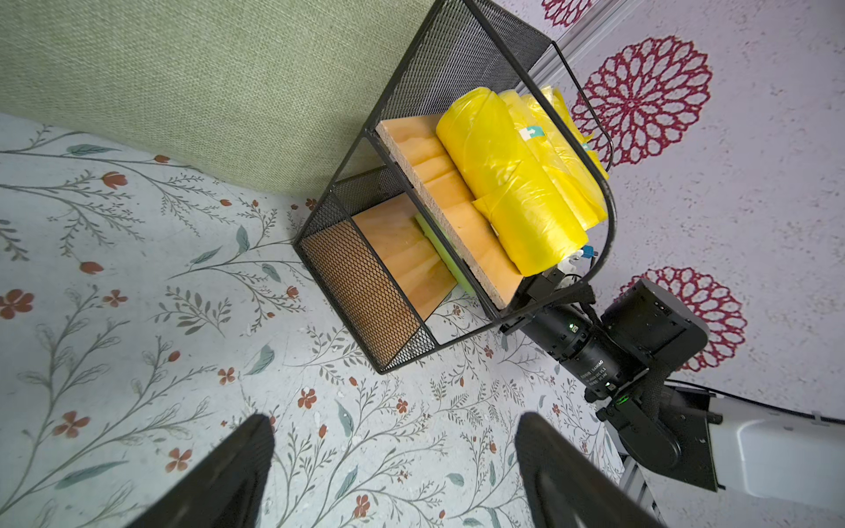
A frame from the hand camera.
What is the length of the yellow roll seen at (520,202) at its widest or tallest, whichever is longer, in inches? Approximately 5.1 inches.
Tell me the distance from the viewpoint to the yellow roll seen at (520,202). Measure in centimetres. It's about 20.8 centimetres away.
